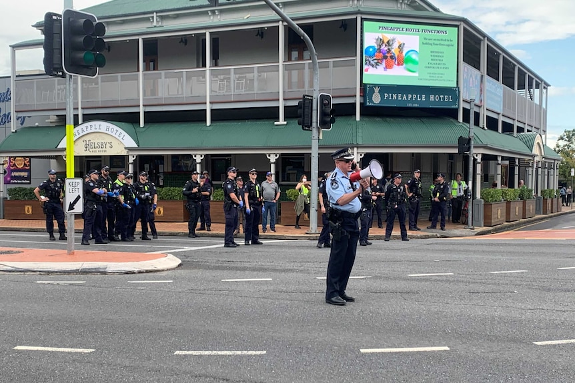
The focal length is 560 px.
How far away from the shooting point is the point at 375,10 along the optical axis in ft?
64.7

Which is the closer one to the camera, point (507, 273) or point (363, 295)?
point (363, 295)

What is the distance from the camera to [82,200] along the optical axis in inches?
395

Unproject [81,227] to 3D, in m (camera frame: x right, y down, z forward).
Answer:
(-6.77, 1.18, 18.33)

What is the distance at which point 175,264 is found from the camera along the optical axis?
10070 millimetres

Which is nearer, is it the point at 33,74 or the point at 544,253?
the point at 544,253

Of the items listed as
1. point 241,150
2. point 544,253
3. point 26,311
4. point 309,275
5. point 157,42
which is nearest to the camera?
point 26,311

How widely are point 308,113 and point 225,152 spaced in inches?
209

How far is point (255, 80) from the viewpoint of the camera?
829 inches

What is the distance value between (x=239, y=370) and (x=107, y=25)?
2510cm

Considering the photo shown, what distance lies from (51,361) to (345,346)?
8.56 feet

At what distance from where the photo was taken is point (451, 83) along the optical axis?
19891mm

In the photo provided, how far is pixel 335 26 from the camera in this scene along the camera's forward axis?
21953 mm

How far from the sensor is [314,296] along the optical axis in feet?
24.2

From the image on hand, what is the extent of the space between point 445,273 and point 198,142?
13.1 meters

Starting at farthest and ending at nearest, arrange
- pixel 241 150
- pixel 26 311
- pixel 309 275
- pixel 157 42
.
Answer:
1. pixel 157 42
2. pixel 241 150
3. pixel 309 275
4. pixel 26 311

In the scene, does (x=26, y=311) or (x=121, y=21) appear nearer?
(x=26, y=311)

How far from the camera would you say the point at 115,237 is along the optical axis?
14.9 metres

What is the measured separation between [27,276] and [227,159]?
578 inches

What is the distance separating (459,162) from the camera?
2500cm

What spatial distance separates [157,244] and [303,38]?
21.1ft

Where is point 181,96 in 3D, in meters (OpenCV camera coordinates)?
(-4.17, -3.74, 22.00)

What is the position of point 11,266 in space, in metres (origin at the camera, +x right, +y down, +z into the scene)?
(-4.72, 1.29, 9.54)
